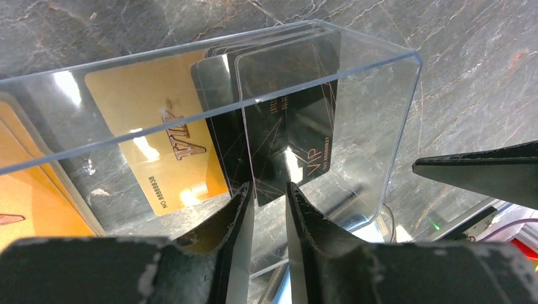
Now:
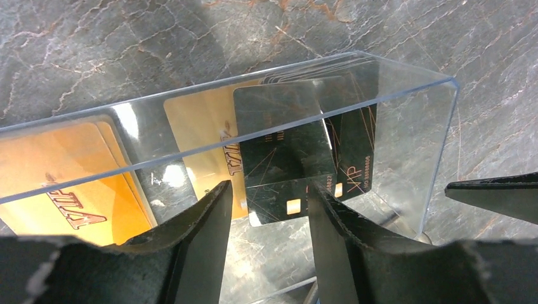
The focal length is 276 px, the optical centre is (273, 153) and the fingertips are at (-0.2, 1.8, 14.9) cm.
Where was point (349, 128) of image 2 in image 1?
[311, 104]
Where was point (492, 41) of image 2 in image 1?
[457, 11]
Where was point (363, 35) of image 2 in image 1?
out of view
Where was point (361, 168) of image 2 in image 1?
[321, 149]
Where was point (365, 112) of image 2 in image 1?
[326, 88]
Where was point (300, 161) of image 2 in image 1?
[258, 144]
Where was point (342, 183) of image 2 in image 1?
[303, 167]
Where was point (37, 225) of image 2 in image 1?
out of view
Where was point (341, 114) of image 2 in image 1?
[301, 90]
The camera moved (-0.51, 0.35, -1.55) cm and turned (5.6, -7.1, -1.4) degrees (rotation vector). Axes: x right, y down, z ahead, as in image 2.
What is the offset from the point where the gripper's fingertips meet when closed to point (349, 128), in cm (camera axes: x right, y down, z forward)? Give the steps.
Same point in image 1: (311, 104)
Lens distortion: small
Corrected for the turn = (311, 104) rotated by (-5.6, 7.1, 1.4) degrees = (347, 132)
Parallax in y = 132 − 128 = 4 px, too small to triangulate
Depth ≈ 15.2 cm
Right of the camera = (x − centre x) × depth ÷ focal length = (349 − 273) × 15.2 ÷ 276 = 4.2 cm
Down from the camera = (y − centre y) × depth ÷ focal length = (128 − 153) × 15.2 ÷ 276 = -1.4 cm
Offset = (right, down, depth) − fingertips = (4.2, -1.4, 15.2) − (-0.2, 1.8, 14.9) = (4.4, -3.2, 0.3) cm
Would the fingertips close on that exact spot? no
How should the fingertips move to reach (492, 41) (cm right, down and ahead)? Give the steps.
Same point in image 1: (457, 11)
Lens distortion: small
Corrected for the turn = (457, 11) rotated by (-5.6, 7.1, 1.4) degrees = (504, 37)
Parallax in x = 504 − 492 = 12 px
Pixels from centre = 504 − 273 = 231 px
Depth = (focal length × move right − pixels from centre × move ahead) ÷ parallax = (276 × (-0.51) − 231 × (-1.55)) ÷ 12 = (-140.76 − (-358.05)) ÷ 12 = 217.29 ÷ 12 = 18.1 cm
Right of the camera ≈ 14.6 cm
Down from the camera ≈ -7.5 cm
Offset = (right, down, depth) − fingertips = (14.6, -7.5, 18.1) − (-0.2, 1.8, 14.9) = (14.8, -9.3, 3.2) cm
Would the fingertips close on that exact spot? no
